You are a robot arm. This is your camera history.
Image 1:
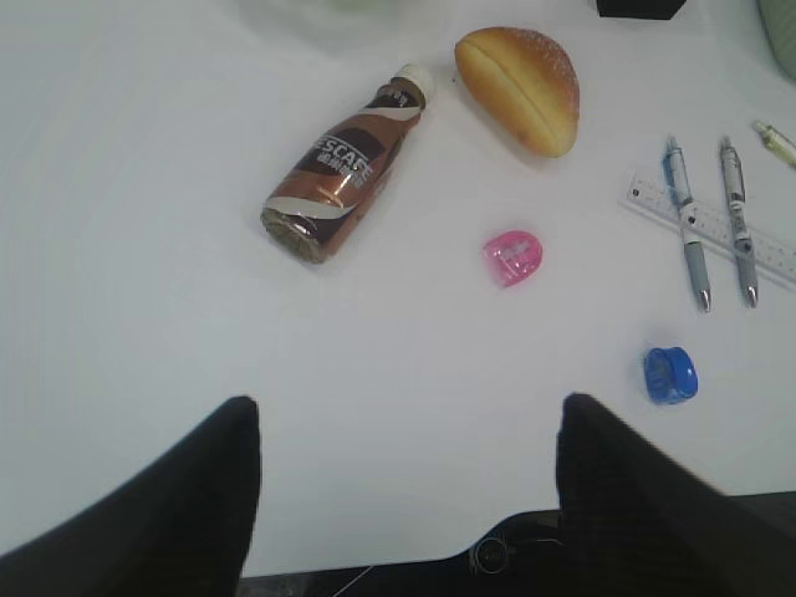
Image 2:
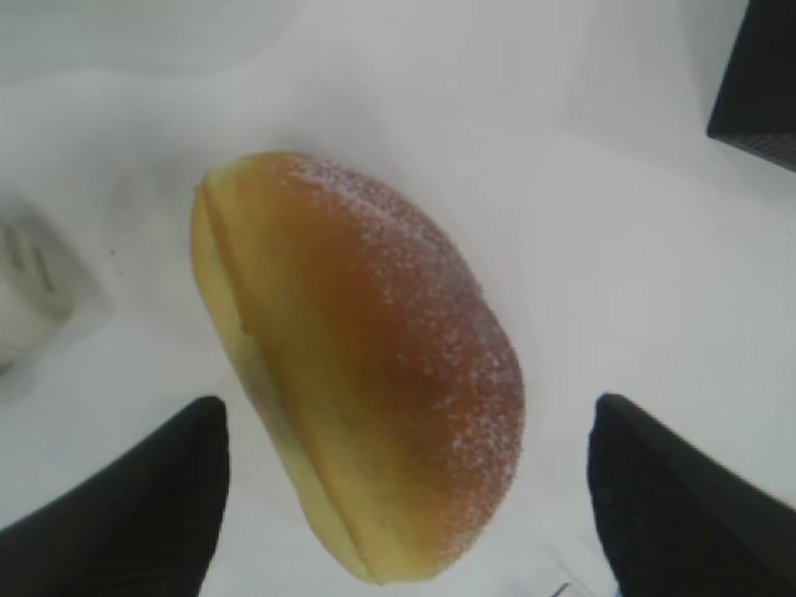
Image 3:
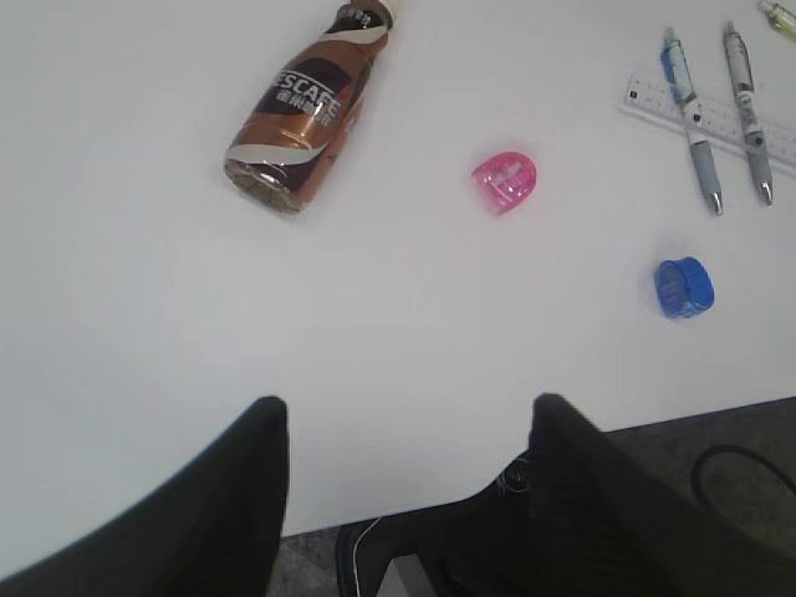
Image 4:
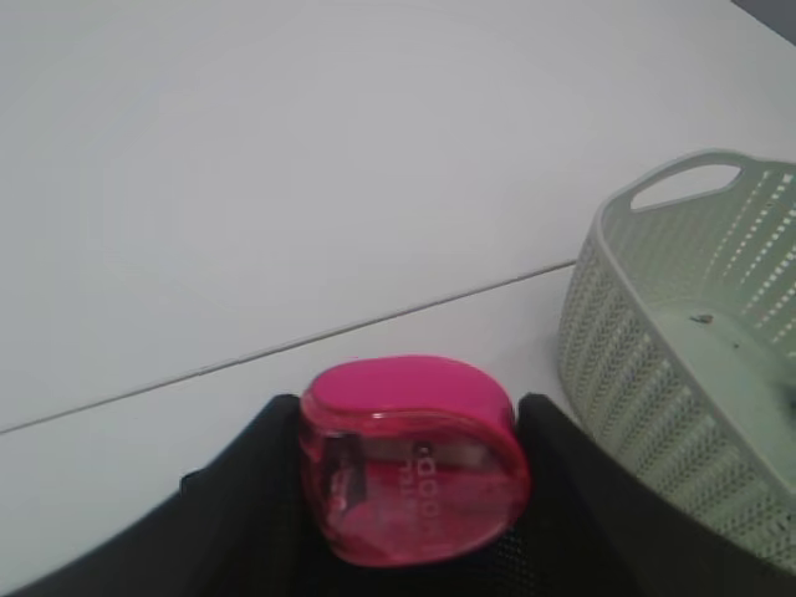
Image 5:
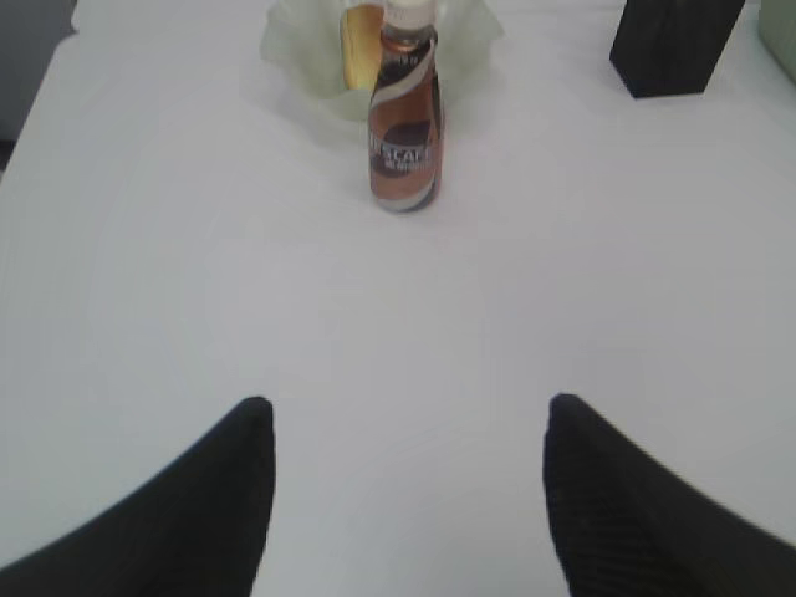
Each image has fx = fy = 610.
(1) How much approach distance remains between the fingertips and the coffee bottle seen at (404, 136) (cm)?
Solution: Approximately 33.1 centimetres.
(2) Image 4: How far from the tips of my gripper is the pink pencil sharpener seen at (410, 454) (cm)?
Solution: Around 1.8 centimetres to the pink pencil sharpener seen at (410, 454).
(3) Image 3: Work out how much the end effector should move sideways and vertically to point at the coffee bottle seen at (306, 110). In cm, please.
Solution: Translate 5.9 centimetres left and 3.6 centimetres up.
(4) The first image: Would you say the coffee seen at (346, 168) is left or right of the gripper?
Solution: Left.
